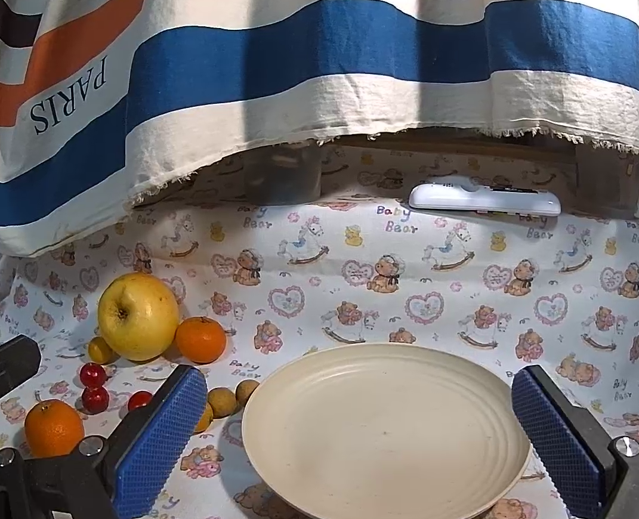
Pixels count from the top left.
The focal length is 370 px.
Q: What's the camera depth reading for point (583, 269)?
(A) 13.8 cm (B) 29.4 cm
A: B
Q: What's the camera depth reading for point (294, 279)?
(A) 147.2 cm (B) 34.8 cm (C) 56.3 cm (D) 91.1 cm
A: B
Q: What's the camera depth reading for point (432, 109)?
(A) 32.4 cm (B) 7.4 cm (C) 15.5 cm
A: A
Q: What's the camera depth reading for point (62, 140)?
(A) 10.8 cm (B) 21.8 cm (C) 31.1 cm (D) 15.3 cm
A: C
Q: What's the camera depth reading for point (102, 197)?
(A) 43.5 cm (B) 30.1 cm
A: B
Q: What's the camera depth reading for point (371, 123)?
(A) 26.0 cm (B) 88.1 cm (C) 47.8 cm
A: A
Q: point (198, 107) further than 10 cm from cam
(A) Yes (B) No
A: A
